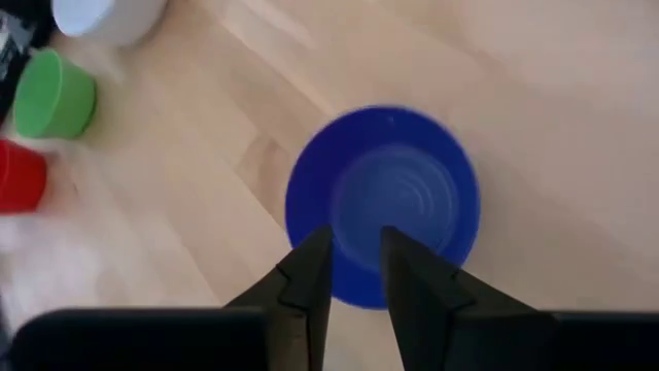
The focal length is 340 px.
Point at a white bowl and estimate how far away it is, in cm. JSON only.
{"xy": [113, 22], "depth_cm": 36.3}
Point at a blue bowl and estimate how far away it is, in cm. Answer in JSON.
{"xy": [383, 174], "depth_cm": 23.2}
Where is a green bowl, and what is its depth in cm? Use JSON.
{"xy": [58, 111], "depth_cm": 40.6}
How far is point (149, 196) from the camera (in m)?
0.363
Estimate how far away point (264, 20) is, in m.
0.316
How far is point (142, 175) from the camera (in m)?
0.374
